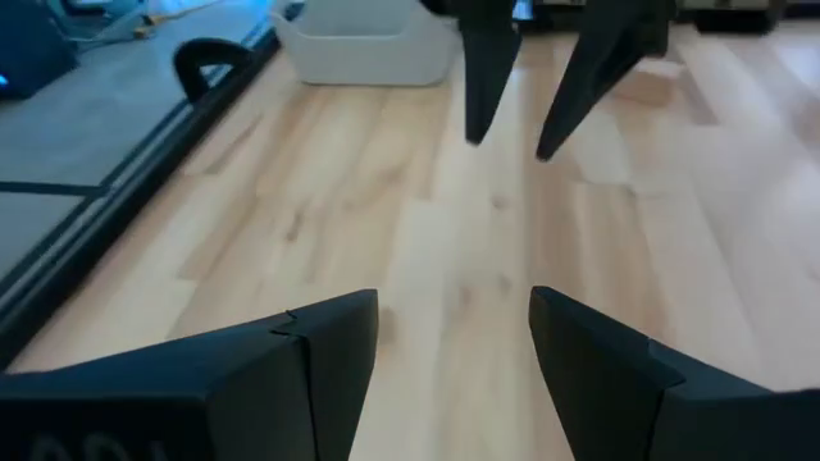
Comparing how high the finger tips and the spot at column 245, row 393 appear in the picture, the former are higher.
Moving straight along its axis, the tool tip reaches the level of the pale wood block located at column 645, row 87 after 317 millimeters.
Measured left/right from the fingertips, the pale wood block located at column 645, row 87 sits 207 millimeters to the right.
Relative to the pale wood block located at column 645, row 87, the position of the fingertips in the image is lower.
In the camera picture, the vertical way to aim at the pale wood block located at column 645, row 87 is up.
